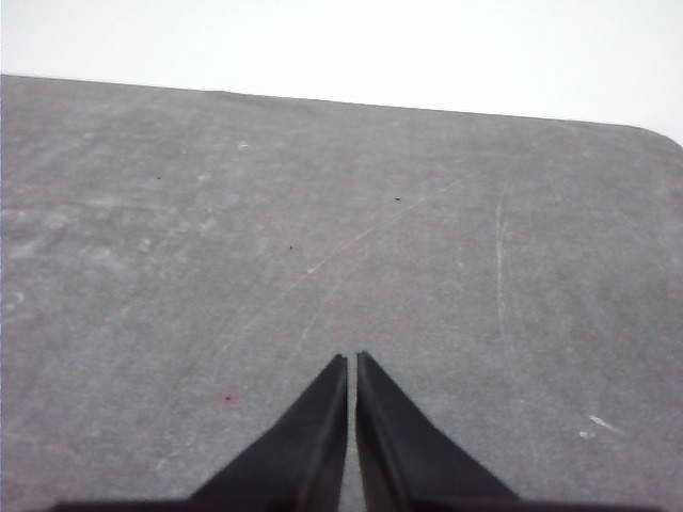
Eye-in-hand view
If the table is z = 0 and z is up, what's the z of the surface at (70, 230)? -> 0.000 m.
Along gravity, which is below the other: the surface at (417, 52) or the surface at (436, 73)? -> The surface at (436, 73).
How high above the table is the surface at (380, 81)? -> 0.038 m.
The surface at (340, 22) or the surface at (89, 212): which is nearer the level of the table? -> The surface at (89, 212).
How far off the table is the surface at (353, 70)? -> 0.049 m.
